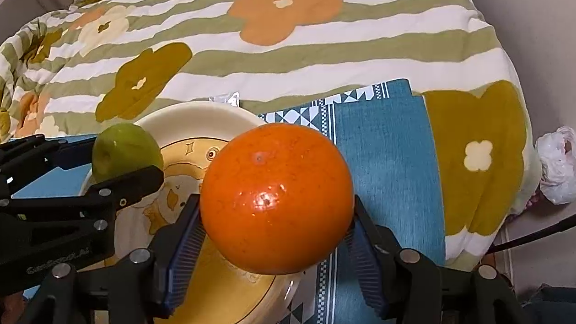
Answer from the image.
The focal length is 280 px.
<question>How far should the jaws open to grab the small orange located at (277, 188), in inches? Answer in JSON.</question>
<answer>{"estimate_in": 2.2}</answer>
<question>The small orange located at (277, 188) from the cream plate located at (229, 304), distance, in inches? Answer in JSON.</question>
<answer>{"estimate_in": 4.8}</answer>
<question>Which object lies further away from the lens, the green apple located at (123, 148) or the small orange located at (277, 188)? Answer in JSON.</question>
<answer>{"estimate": "green apple"}</answer>
